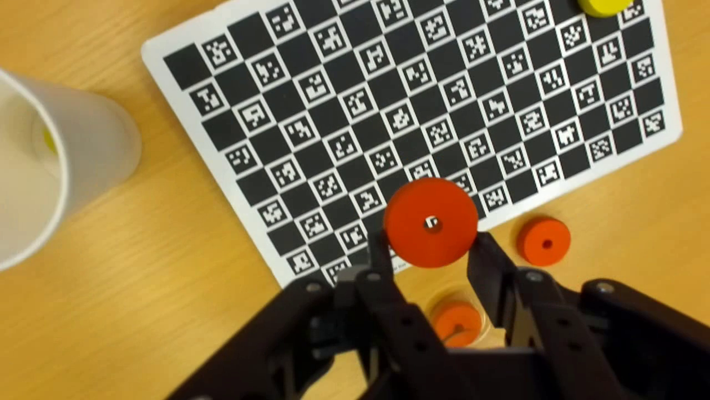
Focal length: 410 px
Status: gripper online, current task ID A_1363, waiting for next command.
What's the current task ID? The current task ID is A_1363.
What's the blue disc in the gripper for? The disc held there is red-orange, not blue.
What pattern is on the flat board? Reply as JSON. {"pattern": "black and white checkerboard with square coded markers"}
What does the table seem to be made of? The table seems to be made of light wood.
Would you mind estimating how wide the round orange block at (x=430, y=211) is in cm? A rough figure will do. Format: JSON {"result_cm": 4}
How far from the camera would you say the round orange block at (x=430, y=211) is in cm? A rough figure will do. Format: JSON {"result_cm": 16}
